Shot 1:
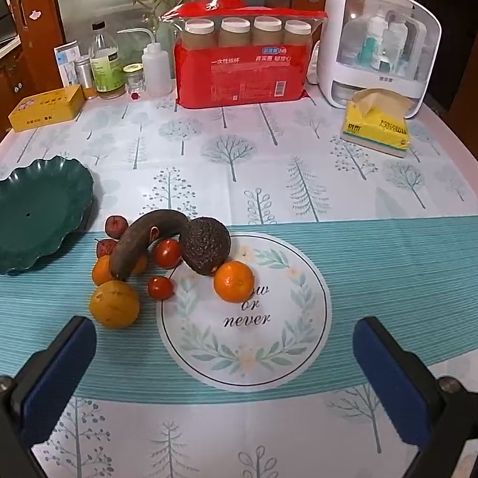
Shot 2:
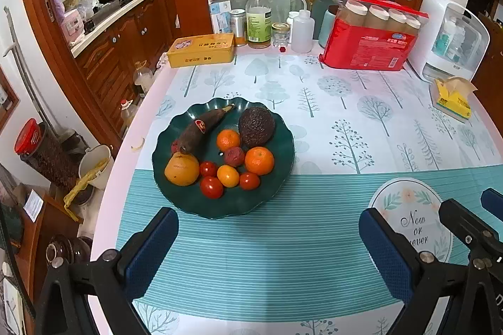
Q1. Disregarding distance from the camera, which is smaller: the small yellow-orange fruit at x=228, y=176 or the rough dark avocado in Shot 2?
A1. small yellow-orange fruit

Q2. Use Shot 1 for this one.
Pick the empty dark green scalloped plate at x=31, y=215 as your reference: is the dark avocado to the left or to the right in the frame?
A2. right

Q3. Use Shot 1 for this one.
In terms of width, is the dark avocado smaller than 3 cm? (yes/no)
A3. no

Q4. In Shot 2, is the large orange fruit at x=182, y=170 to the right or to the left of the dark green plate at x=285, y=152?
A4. left

